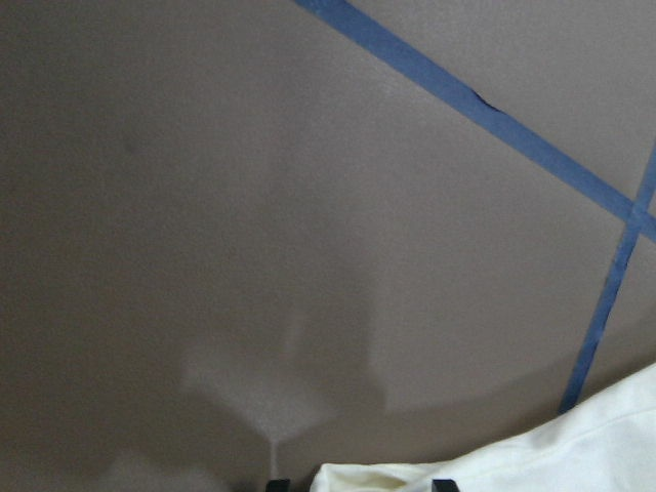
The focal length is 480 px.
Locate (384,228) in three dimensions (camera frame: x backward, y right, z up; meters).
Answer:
(-0.164, 0.019, 0.007)

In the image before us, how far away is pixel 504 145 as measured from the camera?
0.583 ft

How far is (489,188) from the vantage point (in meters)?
0.176

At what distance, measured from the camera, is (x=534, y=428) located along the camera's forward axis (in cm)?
19.0

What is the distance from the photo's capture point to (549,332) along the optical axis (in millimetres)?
196

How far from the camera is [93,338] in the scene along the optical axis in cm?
13.5

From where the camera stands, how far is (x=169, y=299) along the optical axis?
0.458 ft

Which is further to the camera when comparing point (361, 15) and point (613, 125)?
point (613, 125)

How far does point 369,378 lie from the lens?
0.547 ft

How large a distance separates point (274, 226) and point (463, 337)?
0.085m

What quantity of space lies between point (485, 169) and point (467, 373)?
77mm

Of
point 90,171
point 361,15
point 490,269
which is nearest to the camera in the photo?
point 90,171

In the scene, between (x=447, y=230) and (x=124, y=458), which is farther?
(x=447, y=230)

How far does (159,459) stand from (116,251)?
6.5 centimetres

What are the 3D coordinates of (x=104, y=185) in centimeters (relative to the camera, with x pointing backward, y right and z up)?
(-13.2, -6.2, 1.8)

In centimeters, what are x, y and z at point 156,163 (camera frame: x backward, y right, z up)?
(-13.5, -4.9, 2.4)

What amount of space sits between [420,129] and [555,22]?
73 millimetres

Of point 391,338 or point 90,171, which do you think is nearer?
point 90,171

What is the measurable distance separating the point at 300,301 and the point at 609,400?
0.475 feet

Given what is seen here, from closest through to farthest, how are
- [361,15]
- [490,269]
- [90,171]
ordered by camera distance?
[90,171]
[361,15]
[490,269]

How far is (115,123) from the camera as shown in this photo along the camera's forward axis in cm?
13.2

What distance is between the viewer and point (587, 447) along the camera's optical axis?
0.653ft

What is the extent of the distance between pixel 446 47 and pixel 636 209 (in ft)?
0.384
